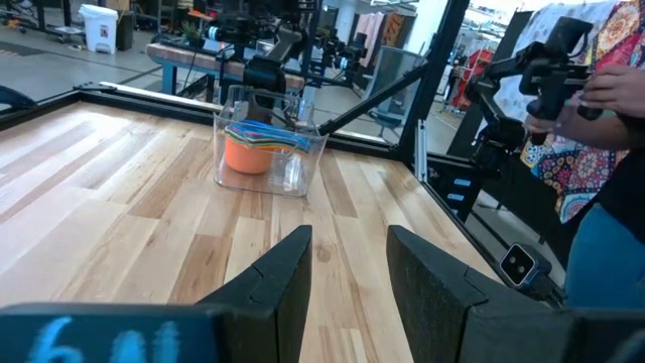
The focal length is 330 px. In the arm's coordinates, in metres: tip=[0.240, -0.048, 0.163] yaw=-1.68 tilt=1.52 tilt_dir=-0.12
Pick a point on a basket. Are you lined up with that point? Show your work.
Basket: pixel (299, 171)
Where the gripper would land, going straight down: below the image
Error right in the image ≈ -0.023 m
Error up in the image ≈ 0.380 m
Image right, in the arm's axes = (cos(yaw), sin(yaw)) = (cos(-1.68), sin(-1.68)) = (-0.109, -0.994)
Image up, in the arm's axes = (-sin(yaw), cos(yaw)) = (0.994, -0.109)
Move = error right × image right + error up × image up = -0.023 × (-0.109, -0.994) + 0.380 × (0.994, -0.109) = (0.380, -0.019) m
New position = tip + move = (0.240, -0.048) + (0.380, -0.019) = (0.620, -0.067) m
Length of the move = √(0.380² + (-0.019)²) = 0.380 m
Lined up (within 0.02 m)? 0.380 ≥ 0.02, so no
